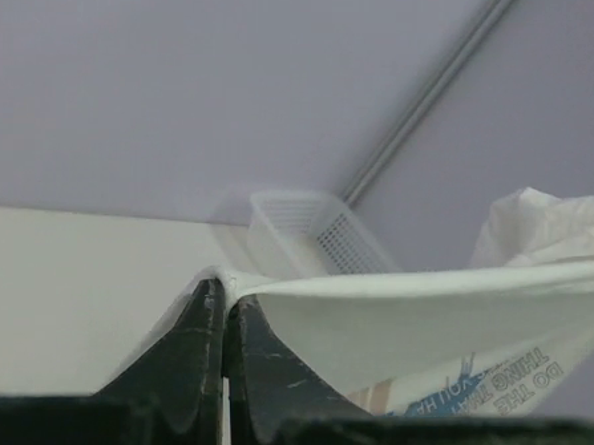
more remote of the spot at pixel x=186, y=239 and the spot at pixel x=106, y=308 = spot at pixel x=186, y=239
depth of the spot at pixel x=441, y=154 (cm) = 111.0
camera-to-spot at pixel x=302, y=162 distance (cm) = 110.4
